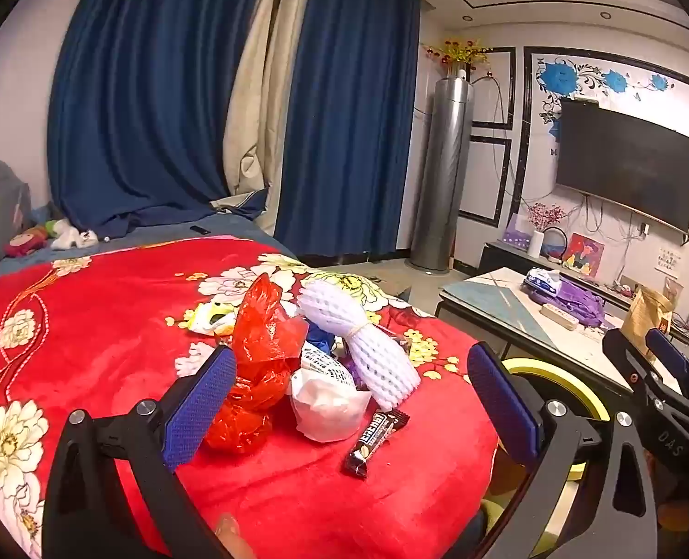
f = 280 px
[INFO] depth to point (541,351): 68 cm
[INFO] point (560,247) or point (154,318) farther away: point (560,247)
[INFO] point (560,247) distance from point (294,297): 220 cm
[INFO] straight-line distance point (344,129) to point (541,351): 186 cm
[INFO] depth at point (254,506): 14 cm
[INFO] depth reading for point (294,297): 46 cm
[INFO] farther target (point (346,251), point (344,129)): point (346,251)
